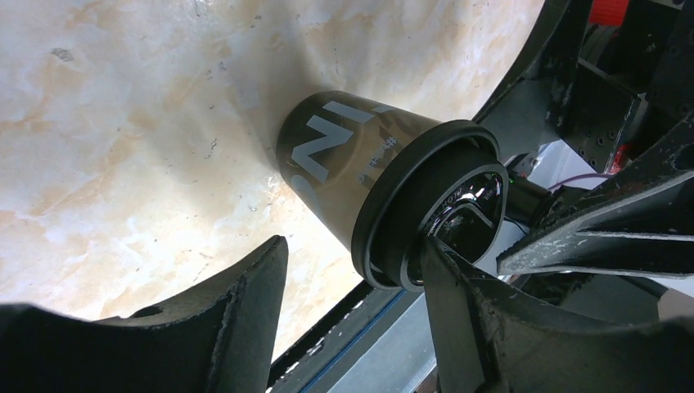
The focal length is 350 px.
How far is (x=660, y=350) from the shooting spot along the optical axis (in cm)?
3.7

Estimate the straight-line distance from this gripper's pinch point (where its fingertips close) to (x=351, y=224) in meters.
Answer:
0.008

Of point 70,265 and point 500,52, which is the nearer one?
point 70,265

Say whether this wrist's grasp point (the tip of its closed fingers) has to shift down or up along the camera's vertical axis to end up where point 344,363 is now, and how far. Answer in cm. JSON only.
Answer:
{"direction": "down", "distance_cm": 18.9}

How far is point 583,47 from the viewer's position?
182mm

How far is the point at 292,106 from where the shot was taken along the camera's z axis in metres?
0.20

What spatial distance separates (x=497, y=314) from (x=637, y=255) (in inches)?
5.10

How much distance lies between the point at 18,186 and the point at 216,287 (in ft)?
0.34

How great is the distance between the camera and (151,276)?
0.629ft

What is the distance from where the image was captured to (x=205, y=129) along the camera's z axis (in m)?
0.17

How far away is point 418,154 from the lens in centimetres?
13.8

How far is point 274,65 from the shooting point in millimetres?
181

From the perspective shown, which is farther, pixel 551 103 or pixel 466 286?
pixel 551 103

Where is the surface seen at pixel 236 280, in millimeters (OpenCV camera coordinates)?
(-31, 22, 94)

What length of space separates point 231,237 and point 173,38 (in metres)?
0.12

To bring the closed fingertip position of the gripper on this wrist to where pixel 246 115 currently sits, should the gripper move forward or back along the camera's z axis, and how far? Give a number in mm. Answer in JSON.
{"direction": "forward", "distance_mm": 35}

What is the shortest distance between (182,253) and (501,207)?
17.0 centimetres

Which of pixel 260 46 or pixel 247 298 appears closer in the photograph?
pixel 247 298

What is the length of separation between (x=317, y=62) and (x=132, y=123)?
0.10 m

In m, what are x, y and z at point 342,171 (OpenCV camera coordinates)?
(-0.005, -0.011, 0.158)

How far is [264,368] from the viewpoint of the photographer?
0.368 feet

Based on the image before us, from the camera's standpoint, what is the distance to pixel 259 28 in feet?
0.54

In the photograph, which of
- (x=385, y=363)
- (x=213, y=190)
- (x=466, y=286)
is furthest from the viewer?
(x=385, y=363)

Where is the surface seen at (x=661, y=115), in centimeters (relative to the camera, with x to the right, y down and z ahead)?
(14.3, -3.8, 16.2)

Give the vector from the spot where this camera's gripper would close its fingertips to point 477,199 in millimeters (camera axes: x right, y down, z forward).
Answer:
(54, -18, 3)

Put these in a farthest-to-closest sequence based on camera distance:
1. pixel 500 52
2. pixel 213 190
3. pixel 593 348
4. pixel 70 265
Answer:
1. pixel 500 52
2. pixel 213 190
3. pixel 70 265
4. pixel 593 348

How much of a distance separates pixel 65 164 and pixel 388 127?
0.435 feet
